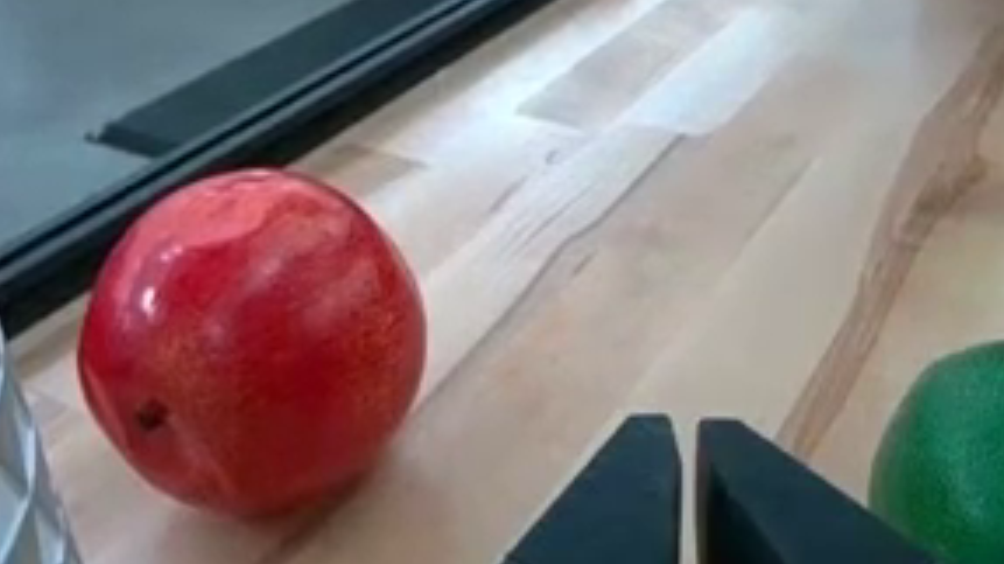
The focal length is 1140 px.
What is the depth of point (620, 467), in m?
0.09
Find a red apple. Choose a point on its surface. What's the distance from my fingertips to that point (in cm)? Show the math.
Where the fingertips would meet: at (688, 469), depth ≈ 11.0 cm
Red apple: at (250, 355), depth ≈ 24.9 cm
Forward = object depth - fingertip depth = 24.9 - 11.0 = 13.9 cm
Right of the fingertips ≈ -8.3 cm
Down from the fingertips ≈ 0.0 cm
Total distance = sqrt(forward^2 + right^2 + down^2) = sqrt(13.9^2 + (-8.3)^2 + 0.0^2) = 16.2 cm
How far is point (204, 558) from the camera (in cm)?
27.2
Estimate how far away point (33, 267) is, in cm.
36.4
